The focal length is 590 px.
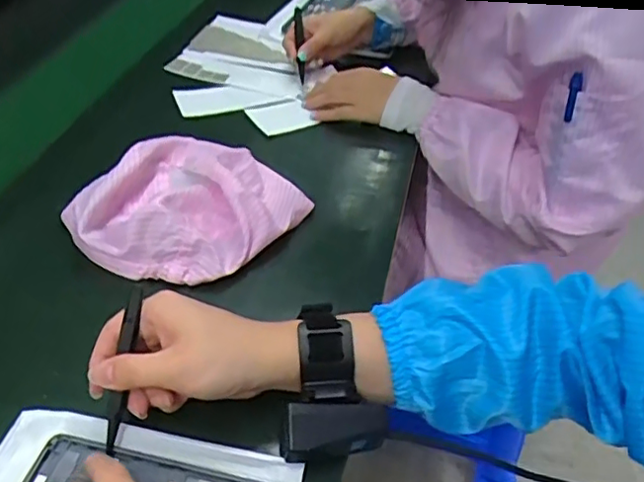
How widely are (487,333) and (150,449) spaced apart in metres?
0.232

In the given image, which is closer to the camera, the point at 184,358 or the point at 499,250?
the point at 184,358

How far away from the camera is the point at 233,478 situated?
380 millimetres

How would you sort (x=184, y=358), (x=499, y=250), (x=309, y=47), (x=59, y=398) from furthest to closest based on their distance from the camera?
1. (x=309, y=47)
2. (x=499, y=250)
3. (x=59, y=398)
4. (x=184, y=358)

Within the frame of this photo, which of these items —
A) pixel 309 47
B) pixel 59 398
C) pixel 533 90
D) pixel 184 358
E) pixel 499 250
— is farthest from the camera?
pixel 309 47

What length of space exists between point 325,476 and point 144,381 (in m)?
0.131

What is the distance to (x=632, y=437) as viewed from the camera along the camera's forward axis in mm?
350

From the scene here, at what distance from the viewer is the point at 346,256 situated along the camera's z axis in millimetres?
599

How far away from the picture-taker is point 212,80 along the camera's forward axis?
0.803 meters

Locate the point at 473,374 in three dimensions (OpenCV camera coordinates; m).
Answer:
(0.101, 0.089, 0.393)

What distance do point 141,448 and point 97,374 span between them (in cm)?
5.8

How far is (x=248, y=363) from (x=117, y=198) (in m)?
0.265

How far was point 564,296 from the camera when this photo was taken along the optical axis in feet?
1.312

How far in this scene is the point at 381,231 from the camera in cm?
59.0

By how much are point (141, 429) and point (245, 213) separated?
0.205m

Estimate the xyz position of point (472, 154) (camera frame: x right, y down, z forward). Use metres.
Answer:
(0.162, -0.093, 0.638)

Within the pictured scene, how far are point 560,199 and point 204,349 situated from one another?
1.245 feet

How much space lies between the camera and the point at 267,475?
380 mm

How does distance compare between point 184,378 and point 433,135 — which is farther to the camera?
point 433,135

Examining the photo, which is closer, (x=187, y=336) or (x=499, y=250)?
(x=187, y=336)

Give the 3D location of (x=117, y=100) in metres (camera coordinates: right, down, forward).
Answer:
(-0.263, -0.180, 0.758)

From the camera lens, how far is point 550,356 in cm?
37.8

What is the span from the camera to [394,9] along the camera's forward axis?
88.0 cm
